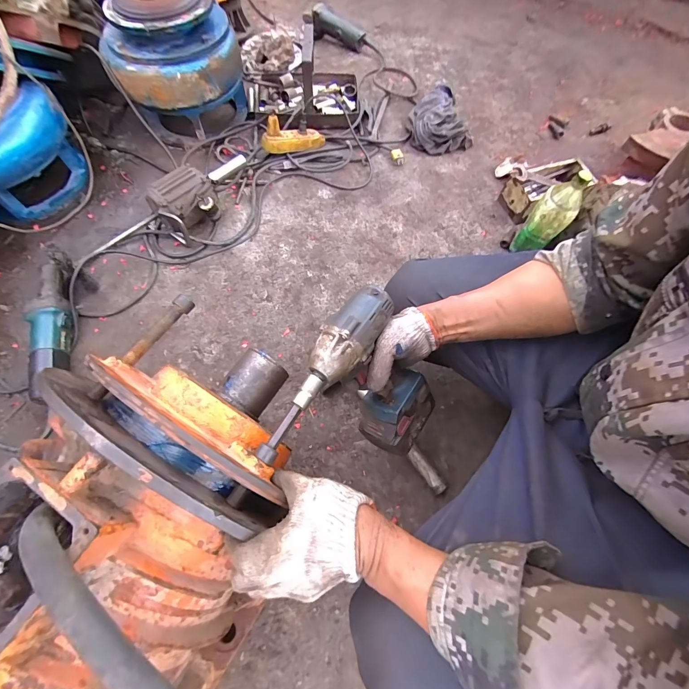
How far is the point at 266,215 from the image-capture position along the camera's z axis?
2.962 feet

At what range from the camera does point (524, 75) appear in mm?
1096

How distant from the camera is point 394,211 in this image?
0.905 metres

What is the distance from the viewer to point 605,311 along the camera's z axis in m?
0.383

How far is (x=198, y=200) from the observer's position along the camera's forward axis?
31.44 inches

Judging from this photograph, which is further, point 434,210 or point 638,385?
point 434,210

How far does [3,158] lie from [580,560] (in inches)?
47.65

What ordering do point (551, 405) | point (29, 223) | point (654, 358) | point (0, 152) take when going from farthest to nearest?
point (29, 223), point (0, 152), point (551, 405), point (654, 358)

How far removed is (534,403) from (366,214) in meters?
0.665

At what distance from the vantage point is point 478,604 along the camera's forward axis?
248 mm

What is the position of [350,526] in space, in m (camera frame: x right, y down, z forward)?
(0.006, 0.173, 0.310)

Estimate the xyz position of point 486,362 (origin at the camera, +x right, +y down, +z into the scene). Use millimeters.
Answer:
(210, 28, 490)

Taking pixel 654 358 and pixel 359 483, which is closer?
pixel 654 358

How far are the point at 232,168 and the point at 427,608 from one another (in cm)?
98.7

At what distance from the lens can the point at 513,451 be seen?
0.394 meters

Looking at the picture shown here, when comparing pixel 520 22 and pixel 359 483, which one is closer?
pixel 359 483

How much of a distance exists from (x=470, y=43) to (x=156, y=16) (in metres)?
0.952

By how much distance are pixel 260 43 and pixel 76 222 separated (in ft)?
2.815

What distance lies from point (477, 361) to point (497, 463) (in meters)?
0.157

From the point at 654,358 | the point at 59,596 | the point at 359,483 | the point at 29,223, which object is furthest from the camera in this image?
the point at 29,223

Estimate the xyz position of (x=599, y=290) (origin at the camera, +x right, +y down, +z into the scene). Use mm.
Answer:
(285, -61, 375)

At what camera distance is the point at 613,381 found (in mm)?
283

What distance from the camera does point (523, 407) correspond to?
424 millimetres
